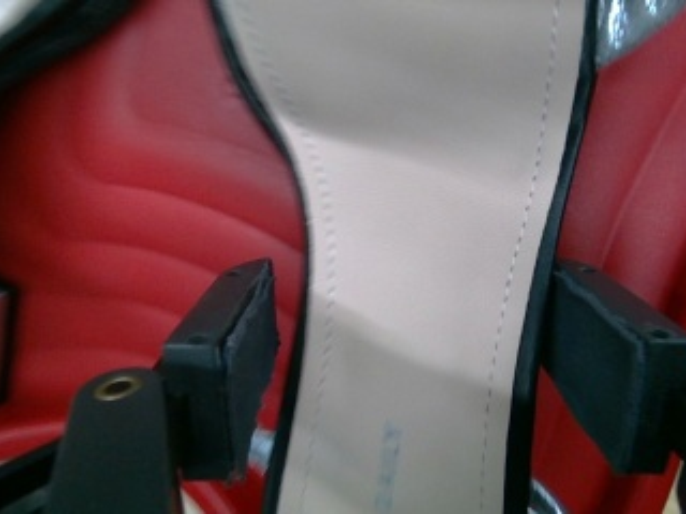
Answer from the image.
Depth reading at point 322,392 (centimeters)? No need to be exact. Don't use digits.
ten centimetres
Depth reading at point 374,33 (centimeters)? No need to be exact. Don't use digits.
ten centimetres
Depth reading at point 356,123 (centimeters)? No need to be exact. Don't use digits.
eleven centimetres
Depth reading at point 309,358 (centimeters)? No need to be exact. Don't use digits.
ten centimetres
